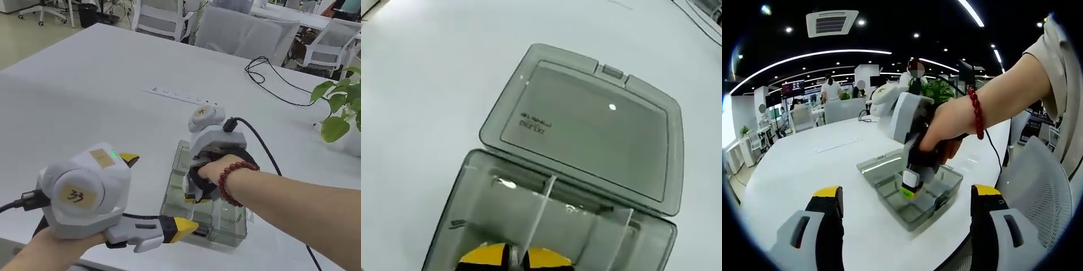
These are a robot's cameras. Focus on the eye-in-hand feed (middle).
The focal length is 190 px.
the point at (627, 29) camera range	24.0 centimeters
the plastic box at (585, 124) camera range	14.2 centimeters
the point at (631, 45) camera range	22.3 centimeters
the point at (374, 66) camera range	21.0 centimeters
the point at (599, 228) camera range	13.6 centimeters
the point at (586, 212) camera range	14.0 centimeters
